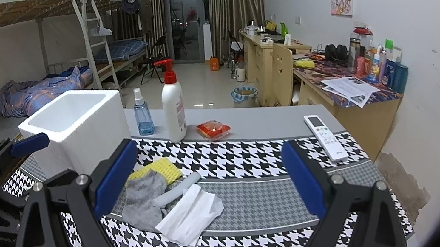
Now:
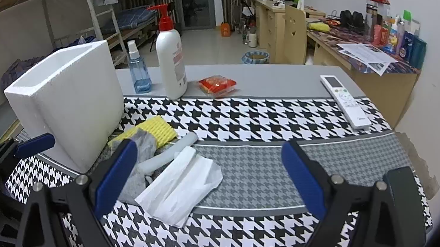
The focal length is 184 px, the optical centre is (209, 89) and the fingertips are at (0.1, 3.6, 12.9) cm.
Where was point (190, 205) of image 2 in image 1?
[200, 230]
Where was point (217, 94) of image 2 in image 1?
[214, 138]
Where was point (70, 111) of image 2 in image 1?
[91, 154]
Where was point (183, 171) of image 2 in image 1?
[192, 204]
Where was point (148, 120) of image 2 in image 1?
[155, 161]
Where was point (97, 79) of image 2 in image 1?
[111, 125]
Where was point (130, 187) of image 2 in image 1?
[148, 218]
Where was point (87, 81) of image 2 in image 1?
[104, 127]
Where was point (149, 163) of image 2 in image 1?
[162, 198]
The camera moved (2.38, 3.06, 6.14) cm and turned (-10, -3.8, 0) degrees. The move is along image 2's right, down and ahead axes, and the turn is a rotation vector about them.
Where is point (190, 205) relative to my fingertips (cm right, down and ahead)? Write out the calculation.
Match in image 1: (200, 230)
Lens distortion: large, but it has little effect on this depth
With the camera's turn undone = (200, 230) rotated by (10, 3.8, 0) degrees = (213, 185)
Parallax in x = 213 - 190 = 23 px
Pixels from centre = 213 - 209 = 4 px
Depth = (focal length × move right - pixels from centre × move ahead) / parallax = (184 × 2.38 - 4 × 6.14) / 23 = (437.92 - 24.56) / 23 = 413.36 / 23 = 18.0 cm
Right of the camera ≈ -2.1 cm
Down from the camera ≈ 13.4 cm
Offset = (right, down, depth) - fingertips = (-2.1, 13.4, 18.0) - (0.1, 3.6, 12.9) = (-2.2, 9.8, 5.1) cm
Would the fingertips close on that exact spot? no
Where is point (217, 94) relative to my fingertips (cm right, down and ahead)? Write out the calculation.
Match in image 1: (214, 138)
Lens distortion: too large to triangulate
Depth by eye ≈ 37.5 cm
Right of the camera = (x - centre x) × depth / focal length = (217 - 209) × 37.5 / 184 = 1.6 cm
Down from the camera = (y - centre y) × depth / focal length = (94 - 89) × 37.5 / 184 = 1.0 cm
Offset = (right, down, depth) - fingertips = (1.6, 1.0, 37.5) - (0.1, 3.6, 12.9) = (1.5, -2.6, 24.6) cm
Would the fingertips close on that exact spot? no
